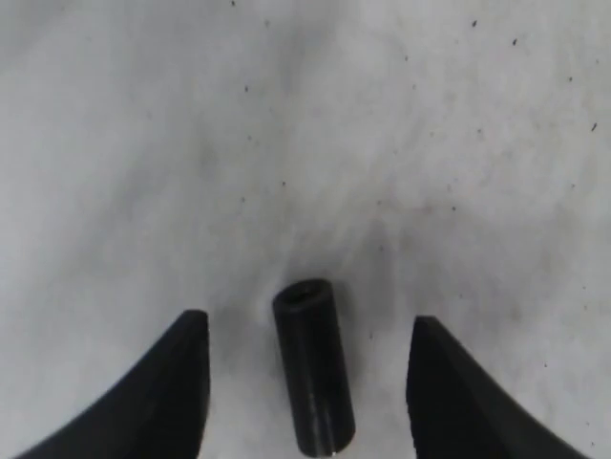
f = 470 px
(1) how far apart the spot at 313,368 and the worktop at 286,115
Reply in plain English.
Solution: 0.081 m
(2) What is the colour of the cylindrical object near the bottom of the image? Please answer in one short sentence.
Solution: The cylindrical object is black.
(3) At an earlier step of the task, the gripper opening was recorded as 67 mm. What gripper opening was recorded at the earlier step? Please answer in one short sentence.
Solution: The recorded gripper opening was 67 mm.
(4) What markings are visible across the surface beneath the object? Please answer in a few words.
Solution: Small, scattered dark specks
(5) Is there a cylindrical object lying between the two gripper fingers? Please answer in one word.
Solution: Yes
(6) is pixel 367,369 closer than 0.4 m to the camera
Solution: Yep.
